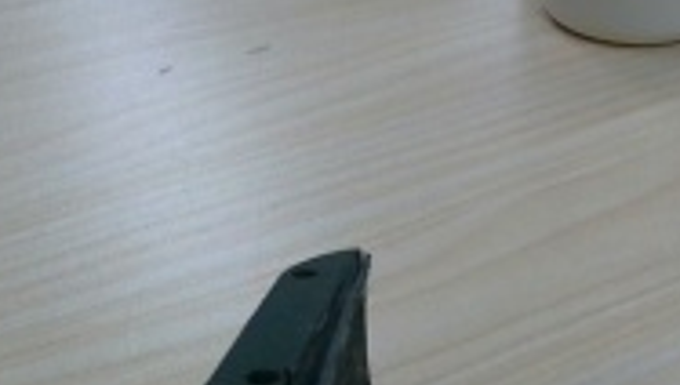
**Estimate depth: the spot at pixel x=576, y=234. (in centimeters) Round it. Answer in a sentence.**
In camera coordinates, the spot at pixel x=576, y=234 has a depth of 19 centimeters.

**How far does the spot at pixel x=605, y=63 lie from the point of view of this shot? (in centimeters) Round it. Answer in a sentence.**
Measured from the camera, the spot at pixel x=605, y=63 is 26 centimeters away.

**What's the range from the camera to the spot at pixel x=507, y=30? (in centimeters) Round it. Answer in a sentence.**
The spot at pixel x=507, y=30 lies at roughly 29 centimeters from the camera.

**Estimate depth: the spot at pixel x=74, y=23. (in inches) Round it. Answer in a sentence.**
The camera is separated from the spot at pixel x=74, y=23 by 13 inches.

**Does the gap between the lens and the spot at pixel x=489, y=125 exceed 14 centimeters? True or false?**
True

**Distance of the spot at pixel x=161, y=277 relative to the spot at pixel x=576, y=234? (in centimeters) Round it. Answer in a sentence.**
The spot at pixel x=576, y=234 and the spot at pixel x=161, y=277 sit about 10 centimeters from each other.

